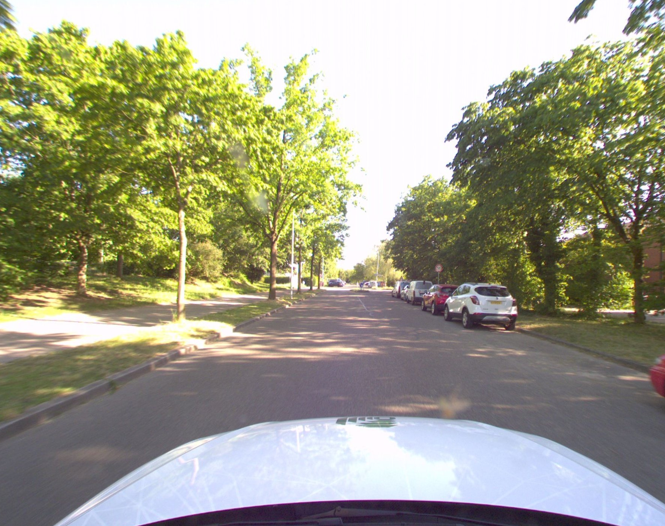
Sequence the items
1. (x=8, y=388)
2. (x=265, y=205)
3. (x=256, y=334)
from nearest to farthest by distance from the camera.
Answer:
(x=8, y=388) < (x=256, y=334) < (x=265, y=205)

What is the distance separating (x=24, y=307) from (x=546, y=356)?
54.8 ft

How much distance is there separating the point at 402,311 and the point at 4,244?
15928 millimetres

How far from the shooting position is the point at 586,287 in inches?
577

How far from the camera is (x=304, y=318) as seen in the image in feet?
49.7

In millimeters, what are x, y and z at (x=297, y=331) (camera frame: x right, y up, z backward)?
(-1027, -2099, -11229)

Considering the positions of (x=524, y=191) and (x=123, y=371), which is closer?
(x=123, y=371)

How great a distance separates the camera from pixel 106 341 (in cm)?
846

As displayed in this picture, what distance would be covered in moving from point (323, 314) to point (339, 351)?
9152 millimetres

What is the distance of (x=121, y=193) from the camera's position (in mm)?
12086

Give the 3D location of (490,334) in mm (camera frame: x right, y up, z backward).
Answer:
(4993, -2214, -10935)

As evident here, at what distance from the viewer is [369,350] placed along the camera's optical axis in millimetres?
8005

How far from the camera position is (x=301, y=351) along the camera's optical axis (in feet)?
26.6

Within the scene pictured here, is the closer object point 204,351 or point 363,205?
point 204,351

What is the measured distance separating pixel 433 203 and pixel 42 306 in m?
28.0

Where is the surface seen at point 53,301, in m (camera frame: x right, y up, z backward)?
(-11.10, -1.57, -15.50)

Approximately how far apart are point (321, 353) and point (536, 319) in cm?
1142

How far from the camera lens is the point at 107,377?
218 inches

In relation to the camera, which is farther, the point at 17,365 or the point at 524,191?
the point at 524,191

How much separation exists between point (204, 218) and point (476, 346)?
16.2 m

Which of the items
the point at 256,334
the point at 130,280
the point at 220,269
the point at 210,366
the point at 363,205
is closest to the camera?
the point at 210,366

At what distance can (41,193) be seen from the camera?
18912mm

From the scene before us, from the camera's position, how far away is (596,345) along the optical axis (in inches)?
338
